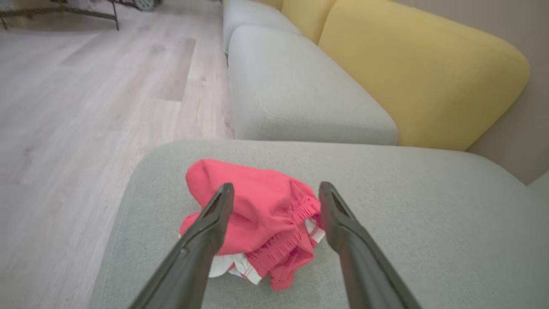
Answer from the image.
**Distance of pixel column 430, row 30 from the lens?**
75.7 cm.

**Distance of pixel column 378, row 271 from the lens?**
6.8 cm.

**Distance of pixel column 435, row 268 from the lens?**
34.8 cm.

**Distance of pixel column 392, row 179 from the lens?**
49.9 cm.

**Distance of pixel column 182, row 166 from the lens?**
40.2 cm.

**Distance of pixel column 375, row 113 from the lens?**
81.1 cm.

